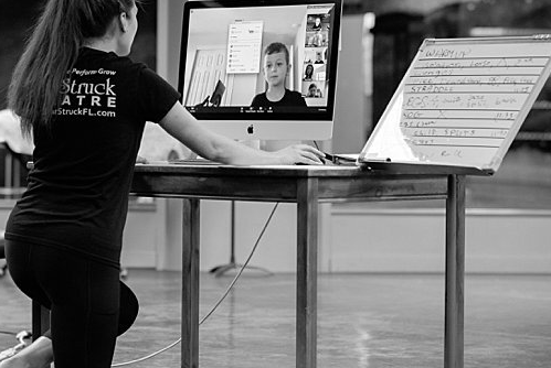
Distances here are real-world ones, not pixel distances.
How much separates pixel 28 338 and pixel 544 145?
15.3 ft

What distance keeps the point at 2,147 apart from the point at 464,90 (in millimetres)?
5033

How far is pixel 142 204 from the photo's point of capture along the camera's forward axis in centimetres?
839

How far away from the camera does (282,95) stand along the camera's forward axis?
13.5ft

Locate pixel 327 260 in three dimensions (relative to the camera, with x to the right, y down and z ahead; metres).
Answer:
(0.35, 0.51, 8.23)

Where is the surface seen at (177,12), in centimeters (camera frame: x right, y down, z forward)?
(-65, -113, 808)

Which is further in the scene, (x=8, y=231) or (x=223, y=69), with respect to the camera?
(x=223, y=69)

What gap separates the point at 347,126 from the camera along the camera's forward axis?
332 inches

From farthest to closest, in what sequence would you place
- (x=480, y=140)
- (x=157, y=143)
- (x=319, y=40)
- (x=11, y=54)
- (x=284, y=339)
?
(x=11, y=54) → (x=157, y=143) → (x=284, y=339) → (x=319, y=40) → (x=480, y=140)

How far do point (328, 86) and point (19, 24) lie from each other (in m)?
5.15

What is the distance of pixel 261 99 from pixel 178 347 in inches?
54.4

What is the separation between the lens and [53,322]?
342cm

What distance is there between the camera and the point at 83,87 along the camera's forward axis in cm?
341

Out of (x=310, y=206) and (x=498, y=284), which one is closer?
(x=310, y=206)

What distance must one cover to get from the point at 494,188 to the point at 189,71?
474 cm

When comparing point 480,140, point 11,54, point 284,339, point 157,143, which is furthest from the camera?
point 11,54

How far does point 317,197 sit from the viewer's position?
11.5 ft

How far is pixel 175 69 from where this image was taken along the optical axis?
26.5 feet

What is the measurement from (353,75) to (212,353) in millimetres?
3925

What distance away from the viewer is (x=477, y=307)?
6537 millimetres

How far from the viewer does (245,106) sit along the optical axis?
164 inches

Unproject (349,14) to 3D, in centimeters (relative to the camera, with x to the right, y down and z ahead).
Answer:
(51, -118, 857)
